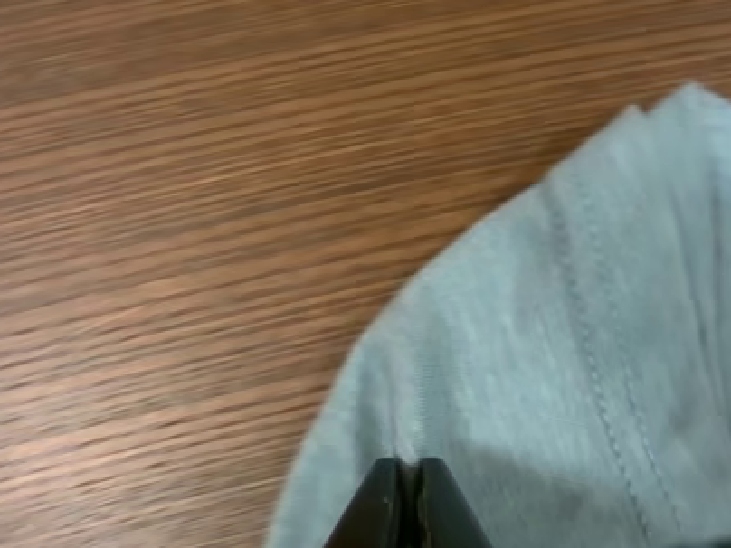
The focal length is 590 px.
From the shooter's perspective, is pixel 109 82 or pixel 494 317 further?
pixel 109 82

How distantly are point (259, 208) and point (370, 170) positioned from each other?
0.03 meters

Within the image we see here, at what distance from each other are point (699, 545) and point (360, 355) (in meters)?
0.07

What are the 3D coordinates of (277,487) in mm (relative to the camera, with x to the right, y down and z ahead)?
(-16, 41, 113)

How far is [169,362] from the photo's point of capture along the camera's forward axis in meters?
0.12

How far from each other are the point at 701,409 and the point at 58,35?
16.2 centimetres

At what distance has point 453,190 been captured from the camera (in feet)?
0.41

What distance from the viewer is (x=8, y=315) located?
0.415 ft

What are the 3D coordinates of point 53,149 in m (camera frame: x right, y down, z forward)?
(-0.068, -0.027, 0.135)

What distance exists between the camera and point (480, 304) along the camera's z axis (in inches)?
4.58

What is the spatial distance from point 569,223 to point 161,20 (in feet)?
0.34

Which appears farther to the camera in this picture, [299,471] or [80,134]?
[80,134]

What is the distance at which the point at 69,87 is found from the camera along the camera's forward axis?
5.43 inches

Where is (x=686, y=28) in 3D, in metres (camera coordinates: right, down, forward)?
(0.074, -0.056, 0.128)

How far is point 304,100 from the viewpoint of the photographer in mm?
133

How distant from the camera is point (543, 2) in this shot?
13.3cm

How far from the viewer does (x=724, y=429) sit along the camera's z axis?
108mm

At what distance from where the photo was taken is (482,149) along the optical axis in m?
0.13

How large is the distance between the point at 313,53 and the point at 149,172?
45 mm
